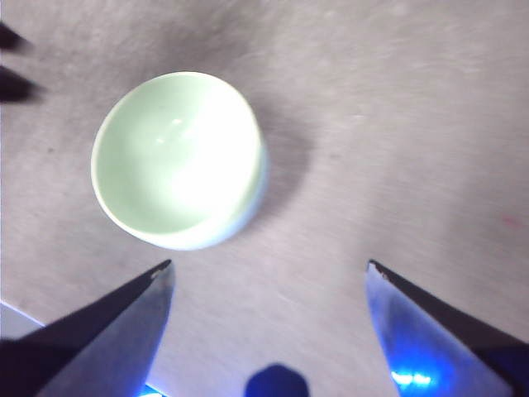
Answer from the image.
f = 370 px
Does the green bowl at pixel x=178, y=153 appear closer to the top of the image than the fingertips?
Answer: yes
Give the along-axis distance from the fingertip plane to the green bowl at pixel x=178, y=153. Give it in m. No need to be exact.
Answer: 0.24 metres
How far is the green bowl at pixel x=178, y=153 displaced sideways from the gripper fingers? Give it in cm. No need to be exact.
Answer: left by 9 centimetres
